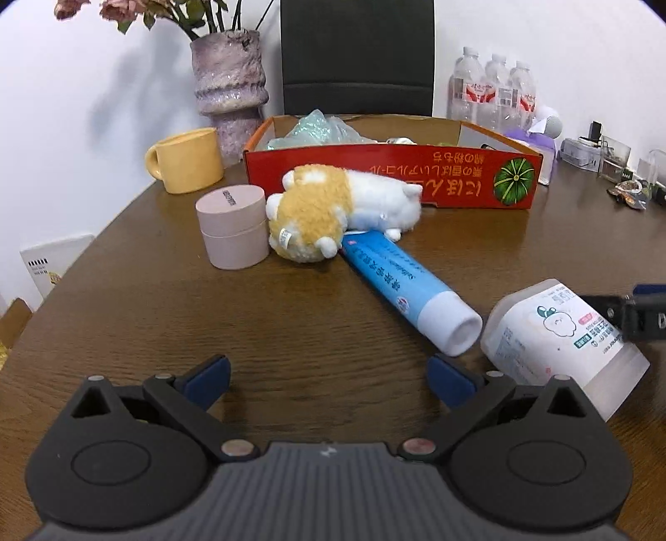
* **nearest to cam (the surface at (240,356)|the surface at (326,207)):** the surface at (240,356)
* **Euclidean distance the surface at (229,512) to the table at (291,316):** 15.0 cm
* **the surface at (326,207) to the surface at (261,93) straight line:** 36.7 cm
